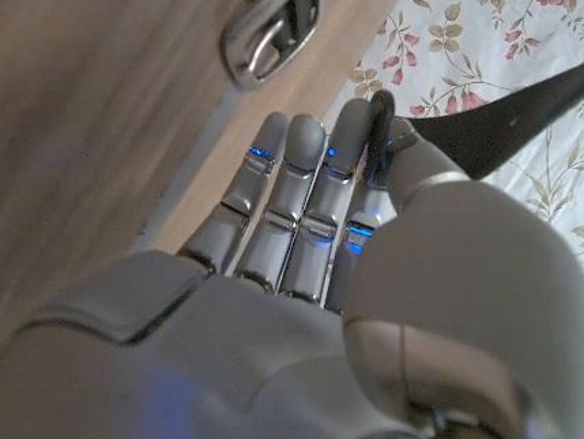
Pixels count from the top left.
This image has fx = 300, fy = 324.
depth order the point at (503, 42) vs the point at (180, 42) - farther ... point at (503, 42)
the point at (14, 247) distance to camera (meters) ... 0.117
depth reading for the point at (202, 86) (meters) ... 0.157
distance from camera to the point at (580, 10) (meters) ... 0.409
